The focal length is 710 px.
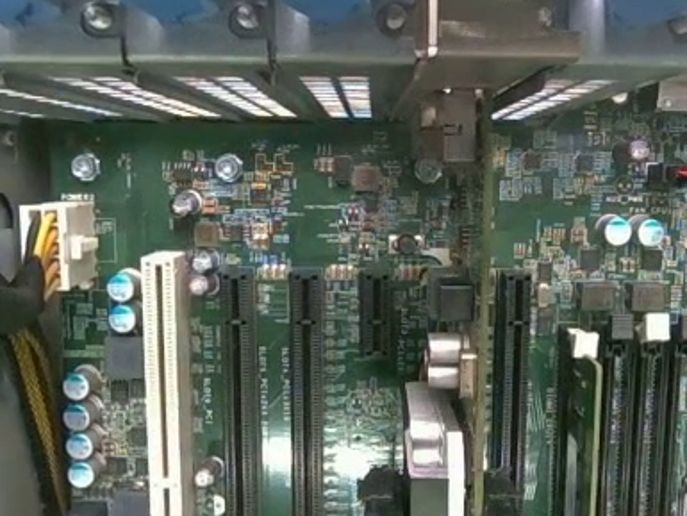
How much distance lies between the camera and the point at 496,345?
0.208 metres

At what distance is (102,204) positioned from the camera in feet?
0.700

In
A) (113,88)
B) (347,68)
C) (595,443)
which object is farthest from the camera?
(595,443)

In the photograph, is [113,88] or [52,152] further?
[52,152]

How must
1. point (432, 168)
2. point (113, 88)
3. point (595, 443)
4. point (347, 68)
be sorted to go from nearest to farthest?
point (347, 68), point (113, 88), point (595, 443), point (432, 168)

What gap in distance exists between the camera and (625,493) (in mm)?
214

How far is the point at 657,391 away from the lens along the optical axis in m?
0.208

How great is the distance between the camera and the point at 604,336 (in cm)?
20.3

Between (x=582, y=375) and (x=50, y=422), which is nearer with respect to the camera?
(x=582, y=375)

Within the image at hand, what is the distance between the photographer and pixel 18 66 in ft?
0.349

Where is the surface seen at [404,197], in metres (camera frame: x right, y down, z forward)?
(0.018, -0.018, 0.209)

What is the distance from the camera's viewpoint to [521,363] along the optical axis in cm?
20.8

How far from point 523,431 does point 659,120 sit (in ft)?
0.334

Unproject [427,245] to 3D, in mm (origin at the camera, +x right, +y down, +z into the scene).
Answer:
(25, -4, 210)

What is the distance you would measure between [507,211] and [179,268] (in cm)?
9.7

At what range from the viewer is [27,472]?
214 mm

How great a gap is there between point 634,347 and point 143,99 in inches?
6.00

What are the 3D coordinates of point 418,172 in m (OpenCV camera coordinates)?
(0.022, -0.025, 0.207)

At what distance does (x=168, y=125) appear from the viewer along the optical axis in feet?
0.689

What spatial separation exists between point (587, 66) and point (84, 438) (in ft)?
0.592

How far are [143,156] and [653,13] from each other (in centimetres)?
15.7

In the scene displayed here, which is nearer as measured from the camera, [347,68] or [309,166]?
[347,68]

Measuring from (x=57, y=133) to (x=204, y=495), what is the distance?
0.386 ft
